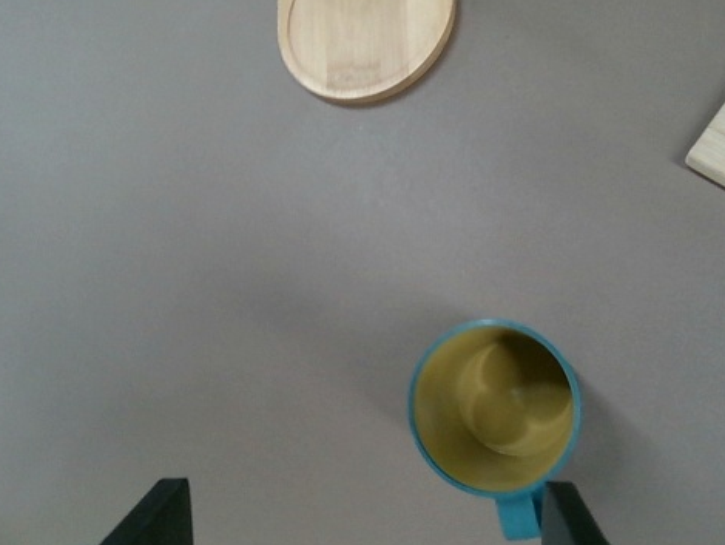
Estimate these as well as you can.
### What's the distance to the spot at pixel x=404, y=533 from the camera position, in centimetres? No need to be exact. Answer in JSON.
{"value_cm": 38}

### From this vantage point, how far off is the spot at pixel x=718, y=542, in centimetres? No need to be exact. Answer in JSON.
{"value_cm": 31}

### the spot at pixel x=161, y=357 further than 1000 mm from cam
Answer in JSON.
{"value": false}

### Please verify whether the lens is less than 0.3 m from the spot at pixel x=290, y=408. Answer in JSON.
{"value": false}

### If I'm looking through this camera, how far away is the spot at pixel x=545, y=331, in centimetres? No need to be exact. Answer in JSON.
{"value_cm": 37}

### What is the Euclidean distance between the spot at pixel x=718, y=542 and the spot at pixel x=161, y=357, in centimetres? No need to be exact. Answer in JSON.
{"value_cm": 39}

